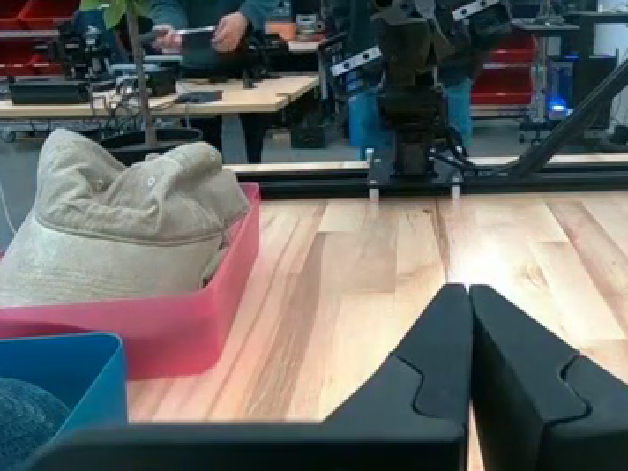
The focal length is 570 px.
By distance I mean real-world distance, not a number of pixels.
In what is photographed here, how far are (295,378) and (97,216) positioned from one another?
0.202 meters

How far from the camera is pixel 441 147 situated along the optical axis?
31.38 inches

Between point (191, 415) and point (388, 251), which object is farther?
point (388, 251)

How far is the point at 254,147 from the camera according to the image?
98.31 inches

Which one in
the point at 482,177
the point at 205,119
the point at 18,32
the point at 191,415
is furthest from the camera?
the point at 18,32

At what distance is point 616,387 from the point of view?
0.062 metres

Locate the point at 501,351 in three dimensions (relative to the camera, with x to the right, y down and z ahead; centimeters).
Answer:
(2.5, 1.6, 7.4)

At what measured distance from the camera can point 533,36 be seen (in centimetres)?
490.7

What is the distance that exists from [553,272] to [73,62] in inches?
116.45

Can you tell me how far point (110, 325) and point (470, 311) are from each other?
37.3cm

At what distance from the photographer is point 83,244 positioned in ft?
1.531

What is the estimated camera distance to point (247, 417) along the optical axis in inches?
15.22

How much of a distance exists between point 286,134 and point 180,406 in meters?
2.196

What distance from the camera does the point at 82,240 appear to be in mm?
468

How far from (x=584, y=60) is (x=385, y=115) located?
4505 mm

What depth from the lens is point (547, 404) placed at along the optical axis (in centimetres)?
6.0

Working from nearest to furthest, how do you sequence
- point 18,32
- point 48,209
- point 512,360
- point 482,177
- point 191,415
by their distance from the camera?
point 512,360, point 191,415, point 48,209, point 482,177, point 18,32

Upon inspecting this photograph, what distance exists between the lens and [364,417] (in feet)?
0.198

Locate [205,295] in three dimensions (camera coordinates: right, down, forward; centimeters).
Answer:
(-7.4, 4.2, 42.3)

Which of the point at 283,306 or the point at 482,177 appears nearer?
the point at 283,306

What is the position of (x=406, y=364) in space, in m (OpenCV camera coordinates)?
(0.012, 0.016, 0.072)

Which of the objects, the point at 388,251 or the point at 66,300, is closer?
the point at 66,300

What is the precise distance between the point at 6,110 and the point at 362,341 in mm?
2420
